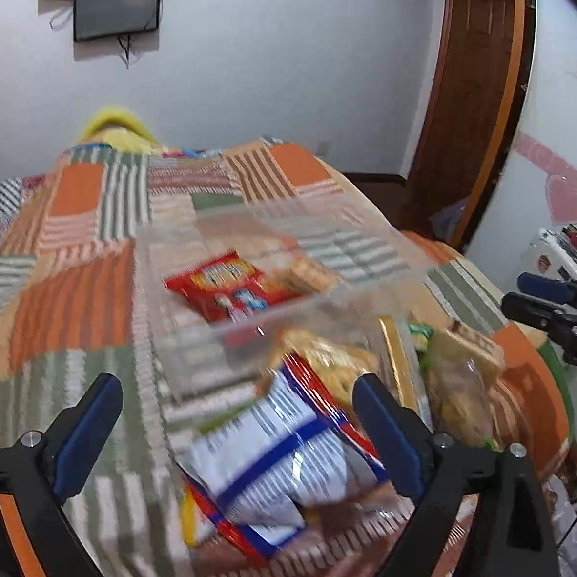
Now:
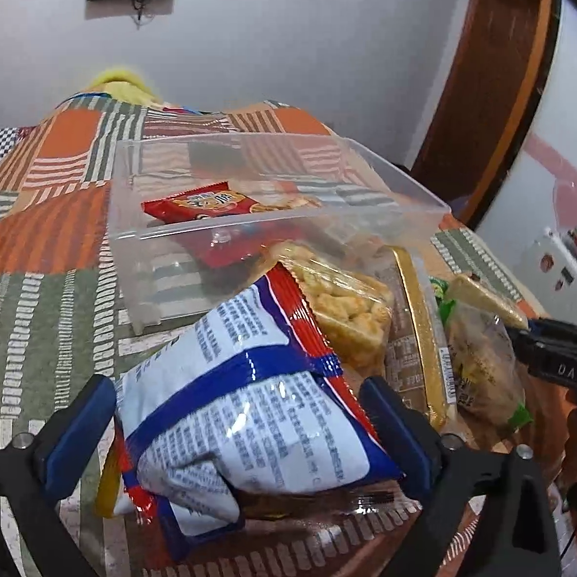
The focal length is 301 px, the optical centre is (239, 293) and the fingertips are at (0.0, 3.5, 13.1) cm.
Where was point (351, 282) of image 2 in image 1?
[344, 358]
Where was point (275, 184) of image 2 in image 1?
[279, 241]
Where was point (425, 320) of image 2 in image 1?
[407, 378]
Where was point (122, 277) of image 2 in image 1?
[158, 350]
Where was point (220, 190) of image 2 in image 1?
[231, 260]
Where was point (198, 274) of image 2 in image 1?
[220, 345]
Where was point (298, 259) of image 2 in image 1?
[304, 344]
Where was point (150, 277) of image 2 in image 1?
[181, 349]
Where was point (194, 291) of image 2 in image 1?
[219, 361]
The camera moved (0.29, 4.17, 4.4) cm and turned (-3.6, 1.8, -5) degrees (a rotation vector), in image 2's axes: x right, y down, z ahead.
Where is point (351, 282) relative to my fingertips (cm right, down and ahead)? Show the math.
In image 1: (344, 358)
Lens distortion: too large to triangulate
Estimated depth ≈ 14.7 cm
Right of the camera ≈ 5.7 cm
Down from the camera ≈ -0.5 cm
Offset = (right, down, depth) - fingertips = (5.7, -0.5, 14.7) - (0.0, 3.5, 13.1) = (5.7, -4.0, 1.6) cm
Between the fingers? no
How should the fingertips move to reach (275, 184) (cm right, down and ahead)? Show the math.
In image 1: (279, 241)
Lens distortion: too large to triangulate
Estimated depth ≈ 33.9 cm
Right of the camera ≈ 4.3 cm
Down from the camera ≈ -12.9 cm
Offset = (right, down, depth) - fingertips = (4.3, -12.9, 33.9) - (0.0, 3.5, 13.1) = (4.3, -16.4, 20.8) cm
Between the fingers? no
